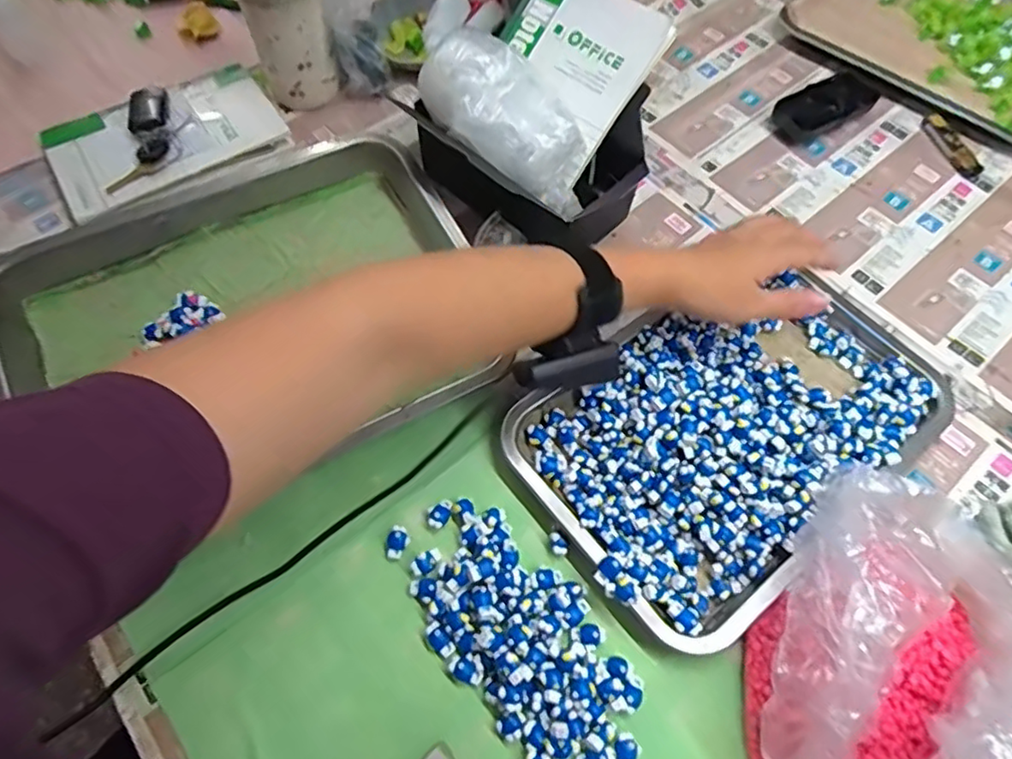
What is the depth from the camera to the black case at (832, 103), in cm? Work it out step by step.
Edge pixels: (775, 131), (866, 83)
True size parallel to the image plane ≈ 10.7 cm
Apparent size = √((866 - 775)² + (131 - 83)²) = 103 px
Focal length ≈ 610 px
Distance from the camera = focal length · true size / apparent size = 610 · 10.7 / 103 = 63.4 cm
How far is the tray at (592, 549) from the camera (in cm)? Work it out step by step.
Edge pixels: (577, 570), (851, 299)
True size parallel to the image plane ≈ 28.6 cm
Apparent size = √((851 - 577)² + (570 - 299)²) = 385 px
Distance from the camera = focal length · true size / apparent size = 610 · 28.6 / 385 = 45.3 cm
